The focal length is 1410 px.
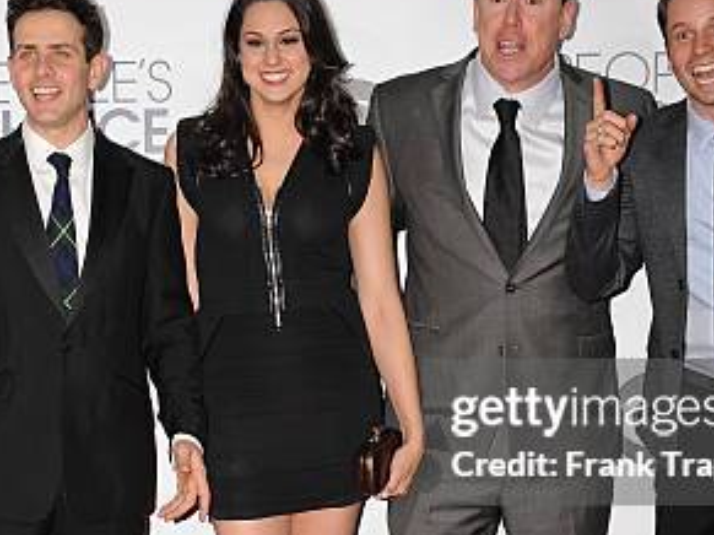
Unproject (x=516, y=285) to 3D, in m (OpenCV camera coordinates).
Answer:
(0.38, 0.04, 3.39)

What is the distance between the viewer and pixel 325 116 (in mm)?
3287

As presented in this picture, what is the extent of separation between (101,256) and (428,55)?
1.29 m

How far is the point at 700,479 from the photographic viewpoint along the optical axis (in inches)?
133

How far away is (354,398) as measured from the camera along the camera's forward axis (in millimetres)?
3272

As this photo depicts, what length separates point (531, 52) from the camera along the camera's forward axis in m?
3.41

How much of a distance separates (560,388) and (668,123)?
697 millimetres

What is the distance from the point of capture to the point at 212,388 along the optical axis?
324 centimetres

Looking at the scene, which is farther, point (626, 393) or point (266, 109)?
point (626, 393)

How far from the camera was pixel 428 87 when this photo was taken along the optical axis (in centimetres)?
356

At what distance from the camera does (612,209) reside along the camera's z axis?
10.8 ft

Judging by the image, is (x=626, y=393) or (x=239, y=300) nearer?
(x=239, y=300)

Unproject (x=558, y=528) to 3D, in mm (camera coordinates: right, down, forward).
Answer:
(479, 623, 3398)

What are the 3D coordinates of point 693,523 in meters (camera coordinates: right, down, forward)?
(0.78, 0.60, 3.33)

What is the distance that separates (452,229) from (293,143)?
1.45 feet

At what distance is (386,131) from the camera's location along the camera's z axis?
3.55 metres

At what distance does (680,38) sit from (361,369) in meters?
1.09

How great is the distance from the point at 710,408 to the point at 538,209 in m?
0.62

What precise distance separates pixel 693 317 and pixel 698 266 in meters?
0.12

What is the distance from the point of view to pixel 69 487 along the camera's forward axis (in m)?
3.02

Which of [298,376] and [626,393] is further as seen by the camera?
[626,393]
